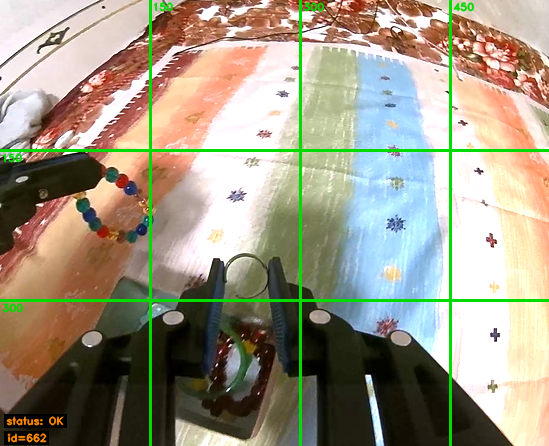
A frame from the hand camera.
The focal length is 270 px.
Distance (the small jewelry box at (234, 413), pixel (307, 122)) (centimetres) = 38.5
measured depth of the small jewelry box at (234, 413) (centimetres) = 18.6
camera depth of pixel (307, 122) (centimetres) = 38.8
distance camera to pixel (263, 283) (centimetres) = 25.9
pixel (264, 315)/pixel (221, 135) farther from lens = pixel (221, 135)
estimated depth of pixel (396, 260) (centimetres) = 25.7
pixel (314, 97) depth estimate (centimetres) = 42.3
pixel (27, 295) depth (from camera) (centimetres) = 24.0
